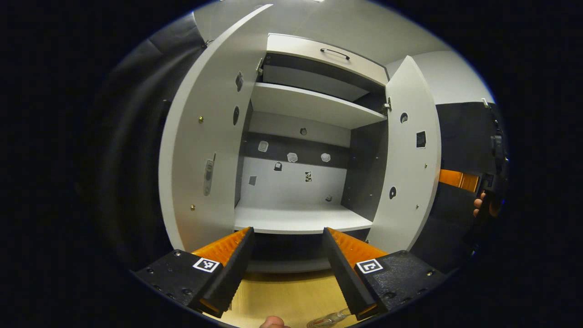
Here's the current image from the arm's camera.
Give me the depth of the spot at (380,128). [centimeters] Roughly is fine. Don't use digits.

Forty-six centimetres

How far does the spot at (273,197) sit from the cabinet near (300,218)? [centimeters] Roughly is fine. Don't use digits.

Twenty-two centimetres

checking depth order, the cabinet near (300,218) or the spot at (283,226) nearer the camera?

The spot at (283,226)

